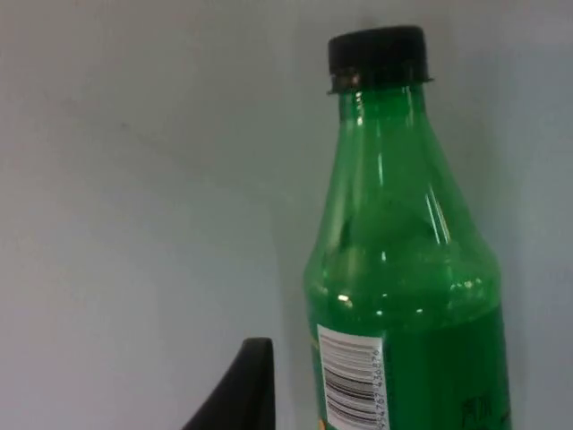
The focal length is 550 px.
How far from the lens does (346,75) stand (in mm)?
161

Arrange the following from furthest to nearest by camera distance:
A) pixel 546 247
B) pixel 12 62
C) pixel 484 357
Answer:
pixel 546 247
pixel 12 62
pixel 484 357

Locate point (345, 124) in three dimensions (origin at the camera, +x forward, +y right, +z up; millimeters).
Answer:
(174, 18, 32)

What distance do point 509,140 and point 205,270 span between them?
0.121 meters

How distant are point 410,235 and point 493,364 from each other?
0.143 feet

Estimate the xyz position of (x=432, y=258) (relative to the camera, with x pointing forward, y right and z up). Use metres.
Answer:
(0.160, 0.042, -0.010)

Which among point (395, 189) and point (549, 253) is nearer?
point (395, 189)

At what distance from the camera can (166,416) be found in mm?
216

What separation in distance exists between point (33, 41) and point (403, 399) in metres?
0.166

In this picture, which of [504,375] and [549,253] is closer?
[504,375]

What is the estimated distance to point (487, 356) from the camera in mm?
157

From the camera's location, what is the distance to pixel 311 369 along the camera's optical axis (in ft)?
0.705

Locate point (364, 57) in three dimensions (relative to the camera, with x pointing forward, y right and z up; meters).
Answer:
(0.157, 0.021, 0.047)

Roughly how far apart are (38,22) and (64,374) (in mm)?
127

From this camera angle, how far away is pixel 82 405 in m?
0.214

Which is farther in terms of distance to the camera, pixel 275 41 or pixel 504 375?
pixel 275 41

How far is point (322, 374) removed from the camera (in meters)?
0.169

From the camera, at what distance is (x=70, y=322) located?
20.7 cm

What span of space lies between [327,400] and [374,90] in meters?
0.095

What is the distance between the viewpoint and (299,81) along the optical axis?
194 mm

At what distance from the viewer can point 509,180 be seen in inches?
8.01

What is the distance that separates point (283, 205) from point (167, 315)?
0.061 m

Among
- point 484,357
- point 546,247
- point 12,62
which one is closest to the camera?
point 484,357
